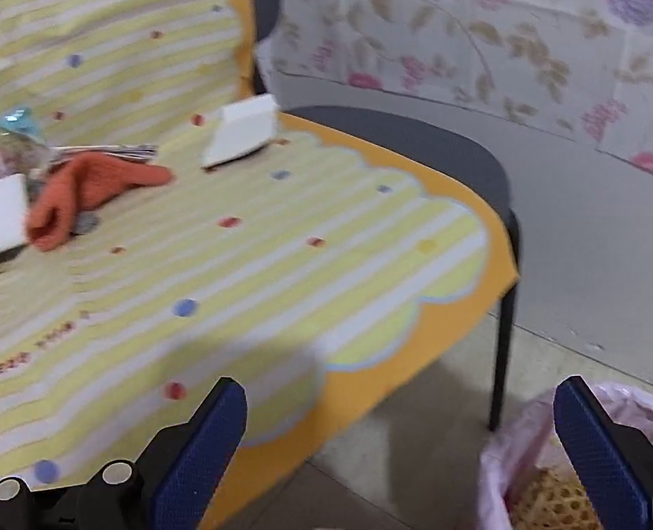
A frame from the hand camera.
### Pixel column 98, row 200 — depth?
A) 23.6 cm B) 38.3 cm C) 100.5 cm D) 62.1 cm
B)

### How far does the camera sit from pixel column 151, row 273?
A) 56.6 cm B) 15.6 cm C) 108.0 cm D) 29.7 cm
D)

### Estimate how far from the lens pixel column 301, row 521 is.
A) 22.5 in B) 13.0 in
A)

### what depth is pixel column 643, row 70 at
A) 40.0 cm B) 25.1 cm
A)

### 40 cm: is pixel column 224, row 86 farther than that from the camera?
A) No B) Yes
B)

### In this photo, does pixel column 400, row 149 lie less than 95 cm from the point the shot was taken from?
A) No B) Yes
B)

